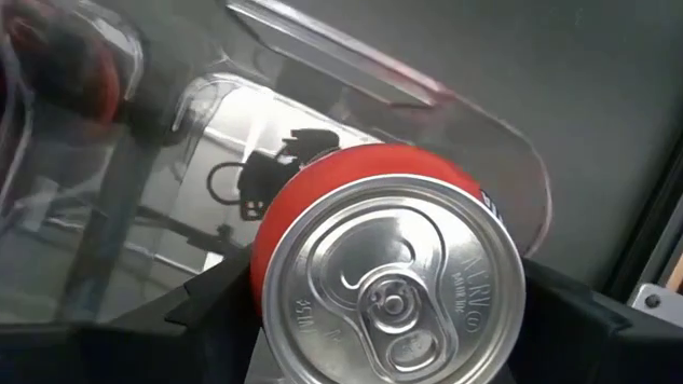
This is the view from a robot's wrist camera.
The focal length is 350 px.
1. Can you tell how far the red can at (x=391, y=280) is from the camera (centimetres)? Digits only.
7.7
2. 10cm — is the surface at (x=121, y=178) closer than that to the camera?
no
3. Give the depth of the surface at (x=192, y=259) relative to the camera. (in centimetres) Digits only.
21.2
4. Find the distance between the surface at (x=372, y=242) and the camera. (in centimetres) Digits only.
7.9
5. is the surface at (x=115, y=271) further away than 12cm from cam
yes
